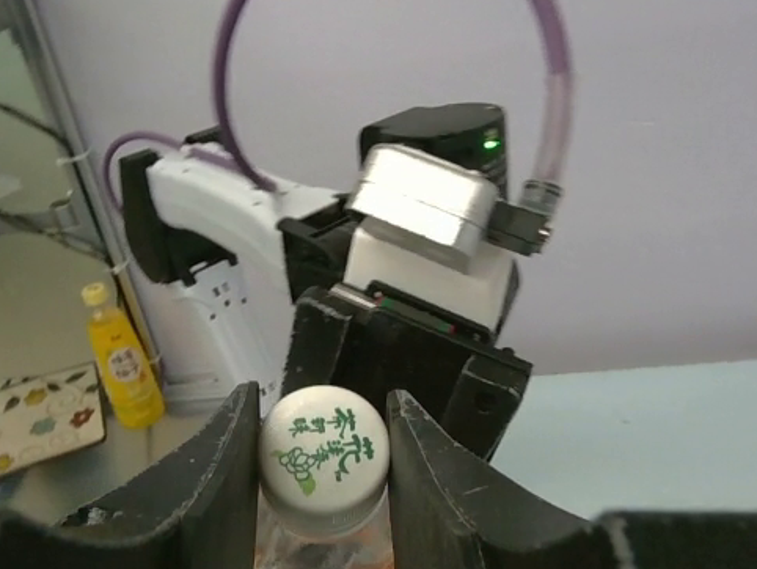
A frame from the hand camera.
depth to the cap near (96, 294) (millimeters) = 781
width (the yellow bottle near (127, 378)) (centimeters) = 6.1
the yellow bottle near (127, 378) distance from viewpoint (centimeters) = 83.3
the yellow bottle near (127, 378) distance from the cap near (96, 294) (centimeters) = 12.4
